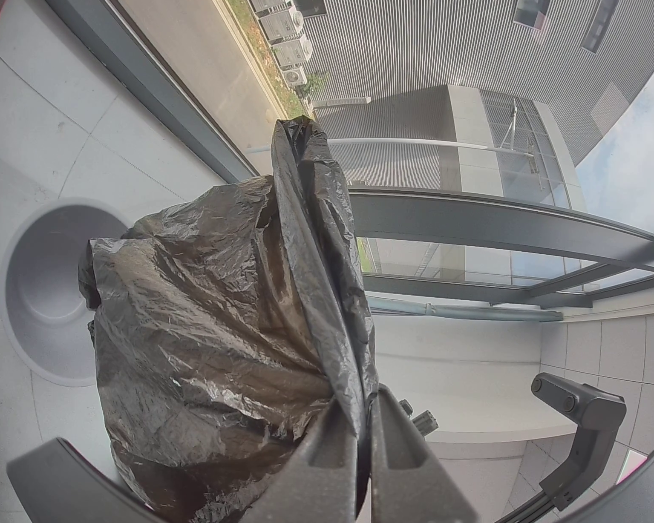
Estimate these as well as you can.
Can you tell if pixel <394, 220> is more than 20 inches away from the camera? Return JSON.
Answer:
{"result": true}
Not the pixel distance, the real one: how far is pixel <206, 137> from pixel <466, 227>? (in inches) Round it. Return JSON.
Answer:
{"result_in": 34}
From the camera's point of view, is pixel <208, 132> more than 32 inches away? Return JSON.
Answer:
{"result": false}
